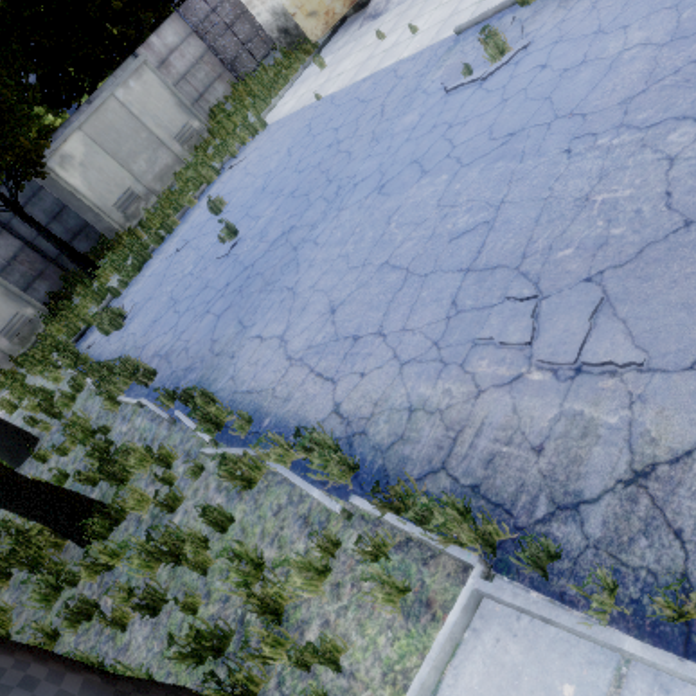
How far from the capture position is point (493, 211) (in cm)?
636

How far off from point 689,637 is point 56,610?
737 centimetres

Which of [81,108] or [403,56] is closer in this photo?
[403,56]

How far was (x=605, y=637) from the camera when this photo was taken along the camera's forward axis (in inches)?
111

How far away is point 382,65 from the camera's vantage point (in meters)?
13.4

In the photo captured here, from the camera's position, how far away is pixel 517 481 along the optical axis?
3.96 metres

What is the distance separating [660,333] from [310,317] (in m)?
4.79

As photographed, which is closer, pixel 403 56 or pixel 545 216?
pixel 545 216

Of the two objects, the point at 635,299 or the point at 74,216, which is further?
the point at 74,216

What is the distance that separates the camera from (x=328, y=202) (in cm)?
1014

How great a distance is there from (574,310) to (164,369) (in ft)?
25.3

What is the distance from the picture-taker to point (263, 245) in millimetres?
11016

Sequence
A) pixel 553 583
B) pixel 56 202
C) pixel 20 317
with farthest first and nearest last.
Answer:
1. pixel 56 202
2. pixel 20 317
3. pixel 553 583

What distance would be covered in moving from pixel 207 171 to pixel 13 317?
26.6 ft

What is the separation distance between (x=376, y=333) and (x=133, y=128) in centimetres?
1854

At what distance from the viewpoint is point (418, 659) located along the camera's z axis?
3663 millimetres

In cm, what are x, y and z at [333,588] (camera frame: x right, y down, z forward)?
(-9, 191, 454)

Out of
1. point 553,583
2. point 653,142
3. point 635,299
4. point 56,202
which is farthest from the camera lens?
point 56,202

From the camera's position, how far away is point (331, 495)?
17.3ft

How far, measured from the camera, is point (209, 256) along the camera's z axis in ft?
42.7

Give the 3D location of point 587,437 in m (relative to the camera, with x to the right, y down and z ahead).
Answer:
(1.65, 0.62, 3.78)

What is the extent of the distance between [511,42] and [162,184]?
16087mm

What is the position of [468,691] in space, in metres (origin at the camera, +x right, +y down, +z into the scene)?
(0.72, 2.04, 3.30)
